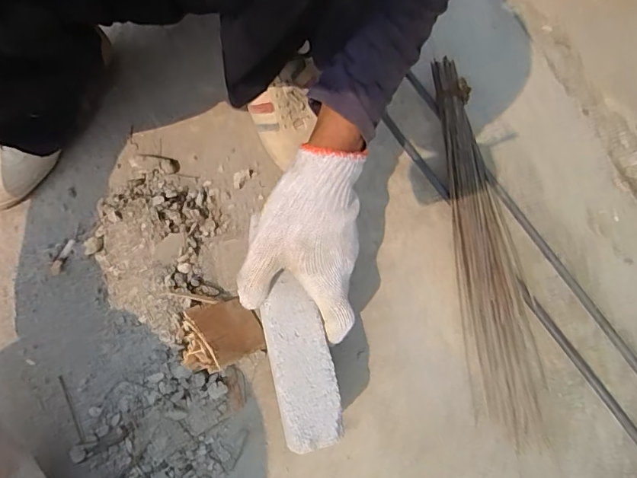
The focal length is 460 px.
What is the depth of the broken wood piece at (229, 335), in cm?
44.5
